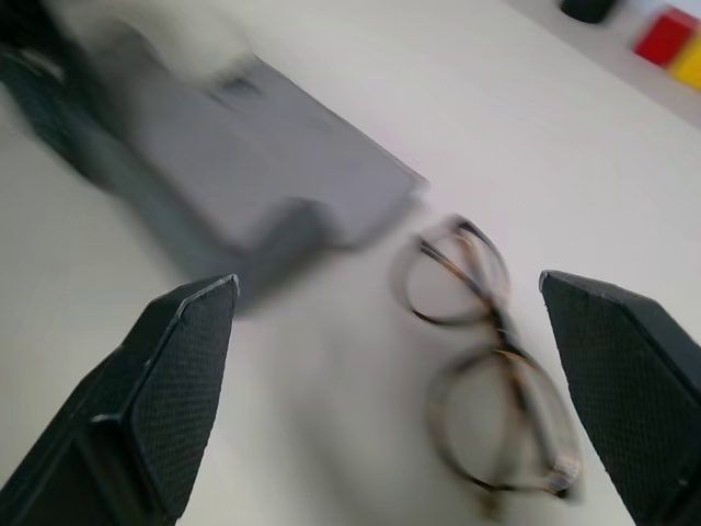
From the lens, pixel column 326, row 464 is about 6 in away.
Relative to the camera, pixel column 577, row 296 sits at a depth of 3 in.
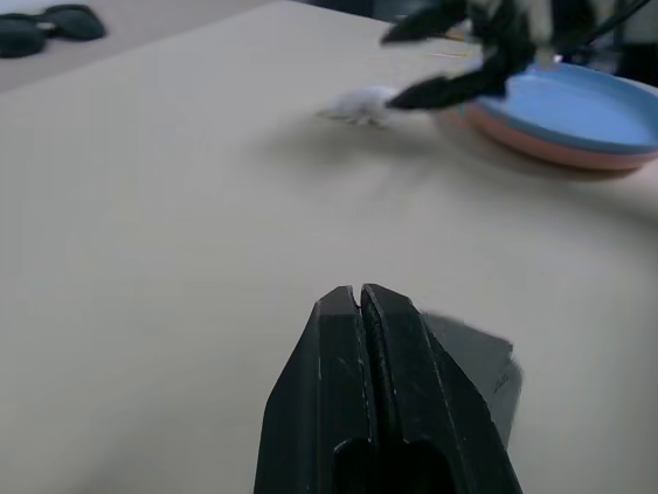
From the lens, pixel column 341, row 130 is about 15 in away.
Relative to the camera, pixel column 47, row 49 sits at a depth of 19 in.
